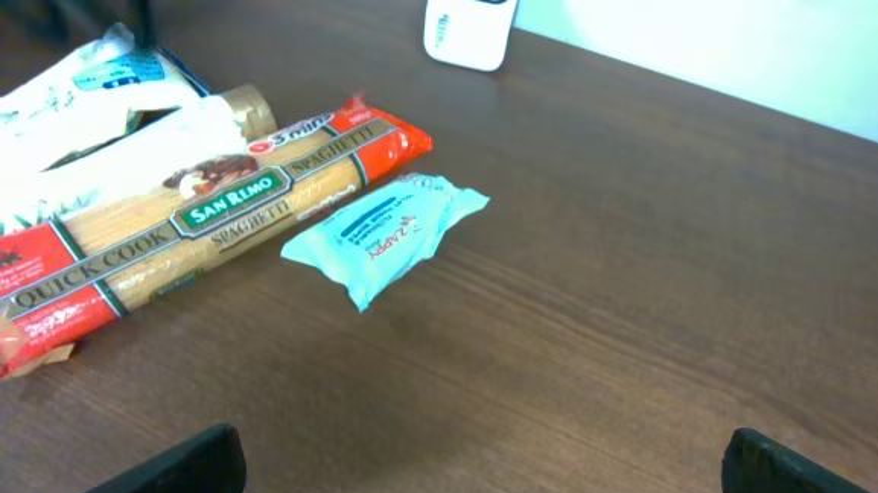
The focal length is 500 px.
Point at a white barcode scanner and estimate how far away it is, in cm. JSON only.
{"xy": [472, 47], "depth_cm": 53.3}
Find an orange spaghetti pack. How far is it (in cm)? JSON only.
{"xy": [99, 260], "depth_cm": 28.9}
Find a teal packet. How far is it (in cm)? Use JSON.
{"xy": [381, 235], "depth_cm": 32.5}
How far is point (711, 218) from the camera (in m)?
0.437
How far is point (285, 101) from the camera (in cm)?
47.0
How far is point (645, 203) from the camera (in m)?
0.440
